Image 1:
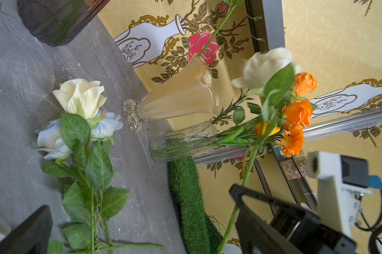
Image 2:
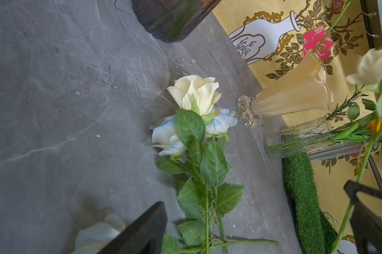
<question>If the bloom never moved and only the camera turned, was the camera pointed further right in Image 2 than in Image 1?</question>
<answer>no</answer>
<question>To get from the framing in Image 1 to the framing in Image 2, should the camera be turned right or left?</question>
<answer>left</answer>
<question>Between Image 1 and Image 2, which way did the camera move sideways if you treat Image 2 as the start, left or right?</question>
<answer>right</answer>
